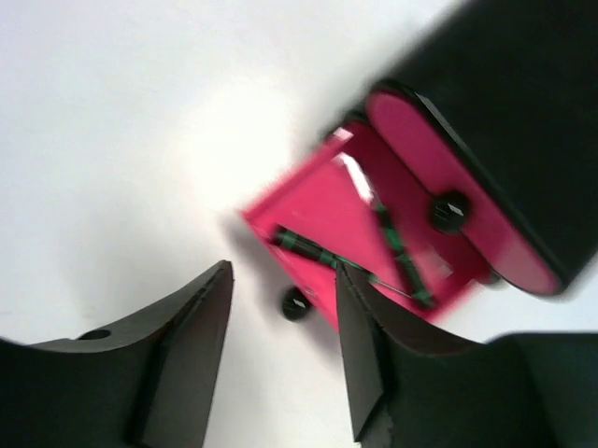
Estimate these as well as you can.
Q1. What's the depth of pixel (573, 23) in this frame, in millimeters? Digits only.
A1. 232

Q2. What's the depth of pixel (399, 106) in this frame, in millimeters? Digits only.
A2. 227

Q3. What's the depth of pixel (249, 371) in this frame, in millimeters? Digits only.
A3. 365

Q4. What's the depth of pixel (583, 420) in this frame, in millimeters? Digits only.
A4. 30

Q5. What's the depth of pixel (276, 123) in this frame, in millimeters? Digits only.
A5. 377

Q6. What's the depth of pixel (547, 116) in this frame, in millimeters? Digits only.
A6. 225

